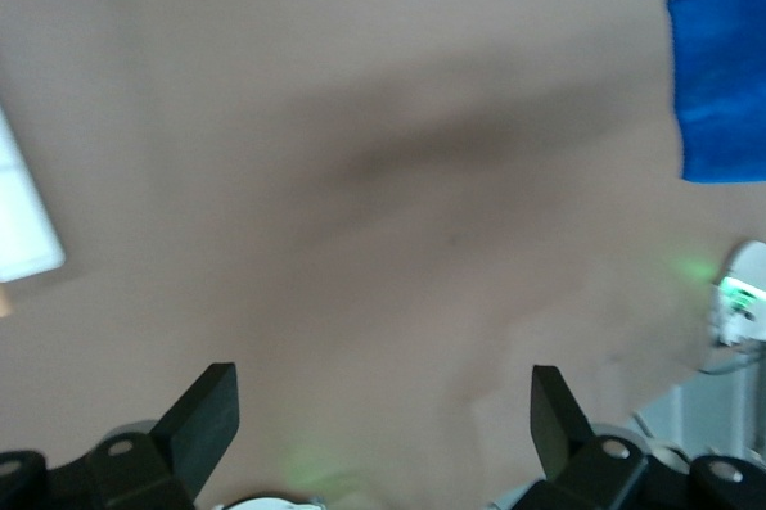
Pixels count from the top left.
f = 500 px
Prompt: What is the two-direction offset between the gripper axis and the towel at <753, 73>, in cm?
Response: 23.4 cm right, then 13.6 cm up

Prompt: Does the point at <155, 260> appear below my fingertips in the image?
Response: no

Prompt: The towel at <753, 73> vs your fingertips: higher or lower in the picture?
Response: higher

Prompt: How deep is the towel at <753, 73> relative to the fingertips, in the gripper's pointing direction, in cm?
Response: 17.5 cm

